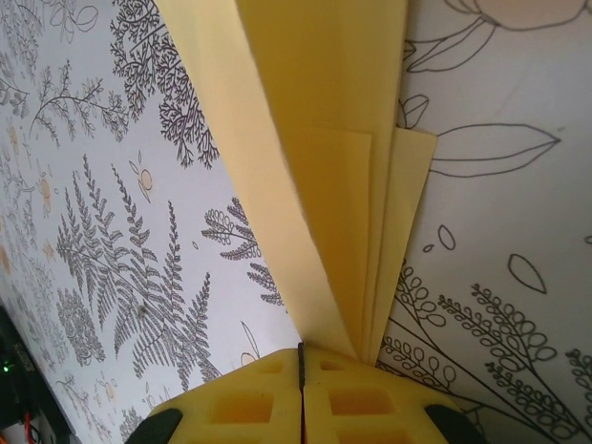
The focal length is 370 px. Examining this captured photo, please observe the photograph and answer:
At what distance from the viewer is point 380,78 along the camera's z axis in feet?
0.209

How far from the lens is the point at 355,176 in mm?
69

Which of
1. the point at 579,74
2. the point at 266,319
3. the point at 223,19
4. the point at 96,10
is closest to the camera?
the point at 579,74

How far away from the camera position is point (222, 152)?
9.0 cm

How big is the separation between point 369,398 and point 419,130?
2.00 inches

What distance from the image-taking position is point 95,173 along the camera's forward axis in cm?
16.4

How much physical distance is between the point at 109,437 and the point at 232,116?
0.239 m

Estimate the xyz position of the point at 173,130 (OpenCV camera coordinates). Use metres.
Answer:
(-0.038, -0.029, 0.116)

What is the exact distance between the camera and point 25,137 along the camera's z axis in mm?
225

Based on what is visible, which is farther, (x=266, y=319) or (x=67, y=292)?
(x=67, y=292)

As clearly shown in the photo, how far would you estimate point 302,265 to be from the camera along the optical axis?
80 millimetres

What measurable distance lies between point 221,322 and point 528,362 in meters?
0.086

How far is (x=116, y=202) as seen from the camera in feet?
0.508

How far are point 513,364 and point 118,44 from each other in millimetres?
146

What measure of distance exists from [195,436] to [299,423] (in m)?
0.016

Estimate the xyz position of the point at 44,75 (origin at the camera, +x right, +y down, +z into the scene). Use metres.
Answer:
(-0.125, -0.072, 0.184)

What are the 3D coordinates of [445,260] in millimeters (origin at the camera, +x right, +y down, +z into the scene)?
(27, 7, 66)

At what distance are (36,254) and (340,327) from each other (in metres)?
0.267

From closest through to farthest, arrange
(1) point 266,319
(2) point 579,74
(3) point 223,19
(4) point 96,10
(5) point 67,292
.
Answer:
(2) point 579,74, (3) point 223,19, (1) point 266,319, (4) point 96,10, (5) point 67,292

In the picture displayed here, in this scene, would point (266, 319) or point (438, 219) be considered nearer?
point (438, 219)

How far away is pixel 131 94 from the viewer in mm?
129

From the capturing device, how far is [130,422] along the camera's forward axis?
19.7cm
